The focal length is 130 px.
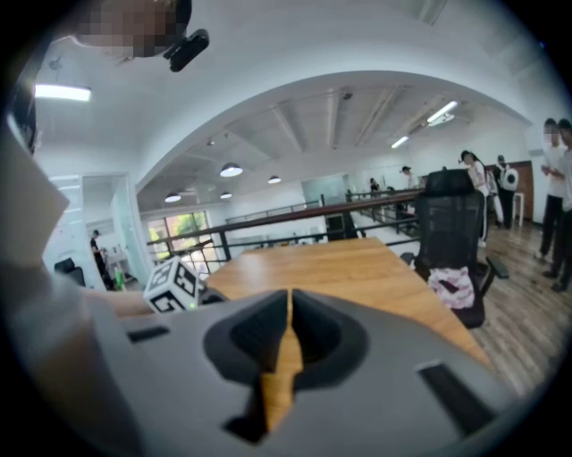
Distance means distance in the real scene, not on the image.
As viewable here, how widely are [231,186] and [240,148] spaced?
9.795 feet

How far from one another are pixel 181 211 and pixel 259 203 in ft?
12.22

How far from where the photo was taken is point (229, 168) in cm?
289.1

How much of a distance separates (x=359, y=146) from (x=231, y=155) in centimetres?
581.3

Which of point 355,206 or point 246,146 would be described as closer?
point 355,206

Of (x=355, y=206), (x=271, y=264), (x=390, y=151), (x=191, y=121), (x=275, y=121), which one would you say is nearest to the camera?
(x=271, y=264)

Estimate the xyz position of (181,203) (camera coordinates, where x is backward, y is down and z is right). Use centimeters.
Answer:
(-475.9, -91.9, -457.5)

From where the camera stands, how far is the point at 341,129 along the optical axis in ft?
14.28

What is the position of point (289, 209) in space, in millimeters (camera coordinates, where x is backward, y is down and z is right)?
(-6753, -783, -34)

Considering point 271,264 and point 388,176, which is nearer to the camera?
point 271,264

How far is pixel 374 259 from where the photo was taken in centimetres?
54.6

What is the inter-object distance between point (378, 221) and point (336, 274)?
3.73m

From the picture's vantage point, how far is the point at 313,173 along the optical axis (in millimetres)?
6240

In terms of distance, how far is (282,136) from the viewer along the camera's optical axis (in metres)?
4.51

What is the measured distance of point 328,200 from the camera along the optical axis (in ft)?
21.79

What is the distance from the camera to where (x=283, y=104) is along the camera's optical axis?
2866 mm

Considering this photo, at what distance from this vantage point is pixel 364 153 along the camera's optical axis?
5499 mm

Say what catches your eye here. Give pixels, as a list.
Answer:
- thin slit (288, 312)
